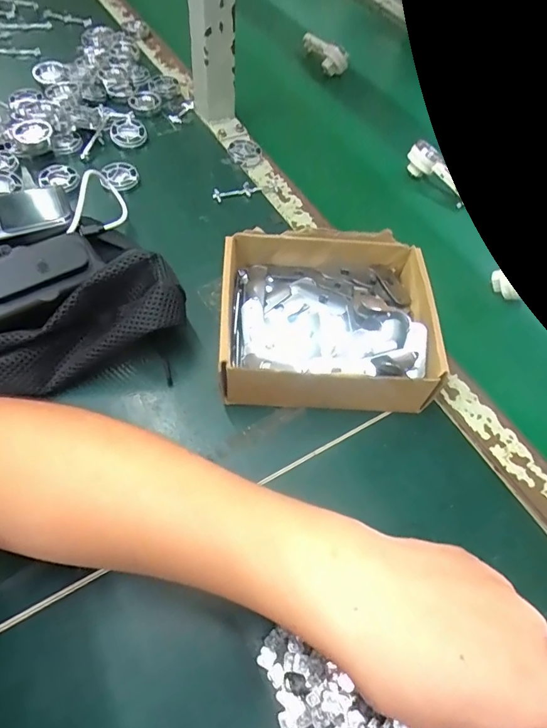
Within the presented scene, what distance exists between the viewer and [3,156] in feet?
1.597

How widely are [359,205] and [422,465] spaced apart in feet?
1.446

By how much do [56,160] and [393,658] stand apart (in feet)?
1.825

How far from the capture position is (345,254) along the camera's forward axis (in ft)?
1.338

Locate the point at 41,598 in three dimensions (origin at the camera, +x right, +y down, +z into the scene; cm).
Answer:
(-14.7, 14.8, 28.8)

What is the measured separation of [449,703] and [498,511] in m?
0.179

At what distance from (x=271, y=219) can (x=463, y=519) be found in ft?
1.105

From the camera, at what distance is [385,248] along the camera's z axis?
403 mm

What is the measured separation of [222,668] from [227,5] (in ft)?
1.987

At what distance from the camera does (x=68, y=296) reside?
34.3 centimetres

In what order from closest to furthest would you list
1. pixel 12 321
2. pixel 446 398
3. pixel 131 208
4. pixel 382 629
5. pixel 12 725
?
pixel 382 629 < pixel 12 725 < pixel 12 321 < pixel 446 398 < pixel 131 208

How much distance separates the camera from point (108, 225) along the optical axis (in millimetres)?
437

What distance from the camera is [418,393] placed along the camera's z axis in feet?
1.131

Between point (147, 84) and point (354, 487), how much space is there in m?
0.568

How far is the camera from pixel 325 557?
0.199 meters

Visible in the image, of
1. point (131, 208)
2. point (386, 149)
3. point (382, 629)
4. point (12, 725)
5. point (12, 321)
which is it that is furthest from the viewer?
point (386, 149)

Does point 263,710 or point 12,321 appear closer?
point 263,710

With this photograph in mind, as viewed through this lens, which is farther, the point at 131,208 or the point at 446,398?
the point at 131,208

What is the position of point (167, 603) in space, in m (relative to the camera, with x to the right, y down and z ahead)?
(-0.067, 0.151, 0.289)

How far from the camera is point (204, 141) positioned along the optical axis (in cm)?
55.7

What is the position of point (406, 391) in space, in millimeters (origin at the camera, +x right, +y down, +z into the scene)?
(99, 20, 342)

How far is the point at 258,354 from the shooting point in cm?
36.6

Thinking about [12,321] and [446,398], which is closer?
[12,321]
